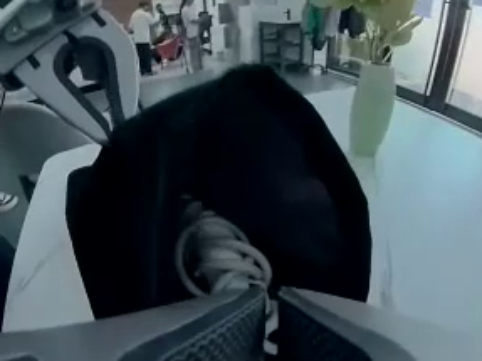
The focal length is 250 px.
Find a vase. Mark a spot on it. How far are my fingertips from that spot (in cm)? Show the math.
Where the fingertips would meet: pixel (255, 282), depth ≈ 10.7 cm
Vase: pixel (373, 94), depth ≈ 30.2 cm
Ahead = object depth - fingertip depth = 30.2 - 10.7 = 19.5 cm
Right of the fingertips ≈ 13.6 cm
Down from the fingertips ≈ -13.9 cm
Straight-line distance = √(ahead² + right² + down²) = √(19.5² + 13.6² + (-13.9)²) = 27.5 cm
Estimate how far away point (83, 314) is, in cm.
15.6
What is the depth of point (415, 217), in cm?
25.0
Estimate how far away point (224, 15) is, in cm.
422.2
